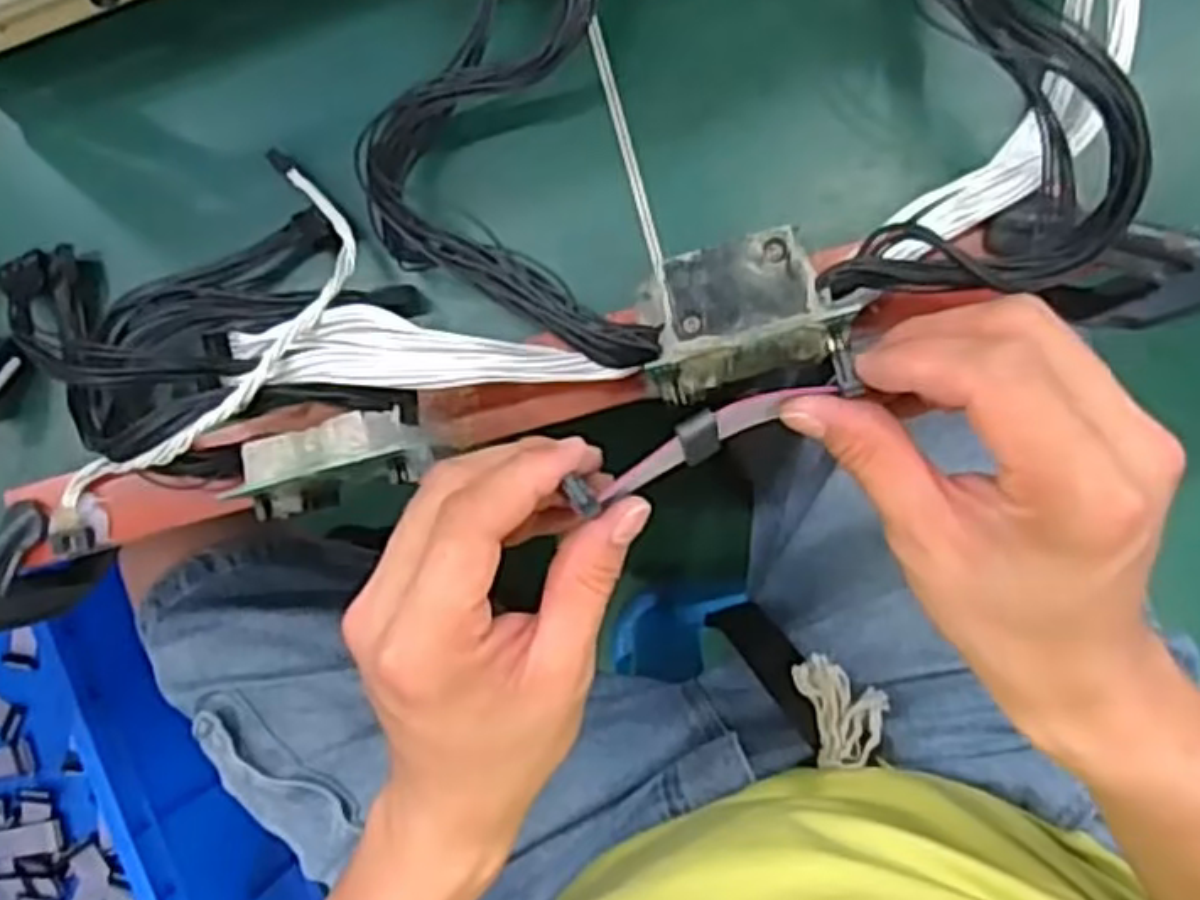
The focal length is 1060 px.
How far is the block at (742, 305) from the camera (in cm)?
31.3
